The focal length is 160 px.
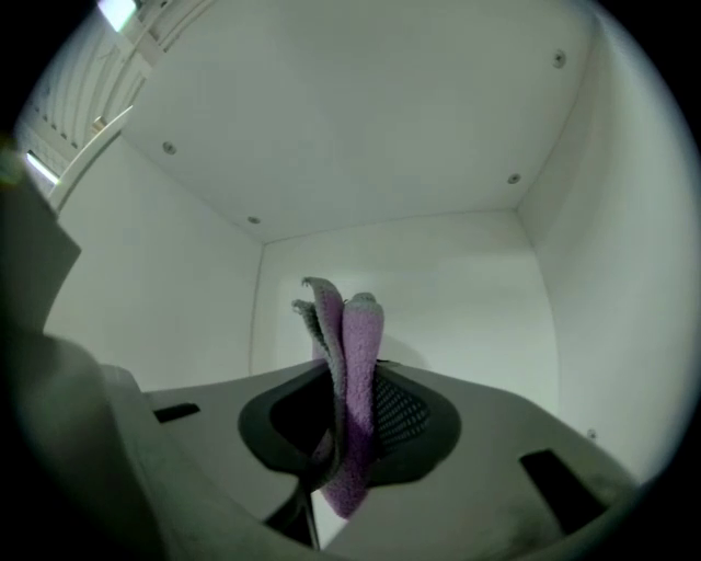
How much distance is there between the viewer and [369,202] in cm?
18.1

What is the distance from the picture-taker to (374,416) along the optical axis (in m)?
0.085

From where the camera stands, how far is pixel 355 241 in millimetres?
209

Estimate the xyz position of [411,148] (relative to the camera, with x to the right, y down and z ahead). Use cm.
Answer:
(5.2, -11.3, 11.7)

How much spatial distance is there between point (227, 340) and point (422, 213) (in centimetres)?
29.5

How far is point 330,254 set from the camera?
0.212 m

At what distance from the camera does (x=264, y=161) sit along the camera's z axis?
123 millimetres

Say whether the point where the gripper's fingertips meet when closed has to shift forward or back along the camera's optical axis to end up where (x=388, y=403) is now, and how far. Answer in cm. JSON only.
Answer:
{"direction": "back", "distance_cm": 3.1}

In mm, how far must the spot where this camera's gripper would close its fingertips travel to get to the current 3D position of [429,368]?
103

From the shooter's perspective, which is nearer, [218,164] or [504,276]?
[218,164]

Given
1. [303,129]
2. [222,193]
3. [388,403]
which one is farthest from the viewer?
[222,193]

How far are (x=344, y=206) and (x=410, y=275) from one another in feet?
0.364

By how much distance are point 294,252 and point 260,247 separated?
0.070 m

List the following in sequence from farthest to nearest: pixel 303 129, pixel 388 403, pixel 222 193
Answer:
pixel 222 193 > pixel 303 129 > pixel 388 403

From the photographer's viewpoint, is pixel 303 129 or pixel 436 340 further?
pixel 436 340

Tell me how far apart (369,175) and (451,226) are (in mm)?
118

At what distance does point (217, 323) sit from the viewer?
163 millimetres

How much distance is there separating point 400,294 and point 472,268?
0.292 feet

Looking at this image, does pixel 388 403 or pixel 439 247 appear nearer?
pixel 388 403

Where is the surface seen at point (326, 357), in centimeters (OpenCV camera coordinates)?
(-1.4, 4.7, 9.1)

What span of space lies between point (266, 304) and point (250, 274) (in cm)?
5.4

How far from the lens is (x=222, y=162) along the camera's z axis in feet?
0.372

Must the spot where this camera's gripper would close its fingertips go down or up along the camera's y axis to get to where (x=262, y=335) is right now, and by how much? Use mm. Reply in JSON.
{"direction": "down", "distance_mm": 26}

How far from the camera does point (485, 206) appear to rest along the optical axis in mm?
171

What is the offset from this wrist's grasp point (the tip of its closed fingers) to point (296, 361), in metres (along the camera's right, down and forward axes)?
(-0.060, 0.048, 0.077)

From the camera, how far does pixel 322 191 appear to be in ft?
0.537

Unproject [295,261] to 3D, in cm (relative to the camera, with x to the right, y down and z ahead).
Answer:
(-7.9, -2.4, 22.5)
